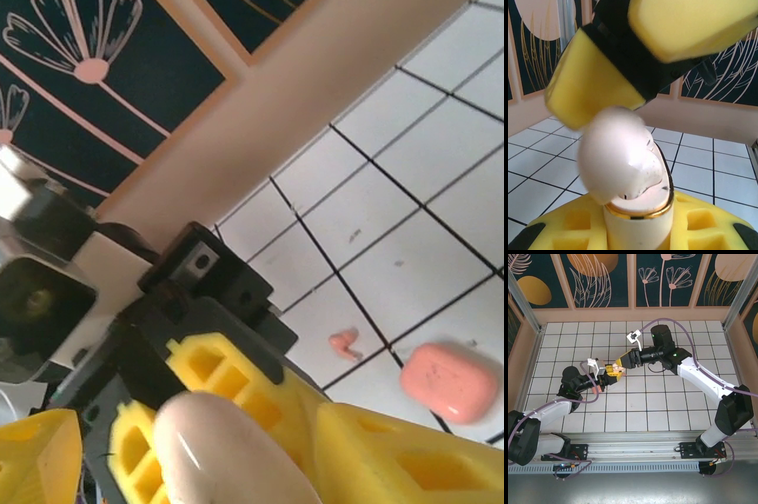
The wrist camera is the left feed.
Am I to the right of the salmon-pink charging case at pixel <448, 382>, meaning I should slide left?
nope

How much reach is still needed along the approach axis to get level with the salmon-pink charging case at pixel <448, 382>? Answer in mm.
185 mm

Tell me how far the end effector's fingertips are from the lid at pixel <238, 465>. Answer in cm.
1.8 cm

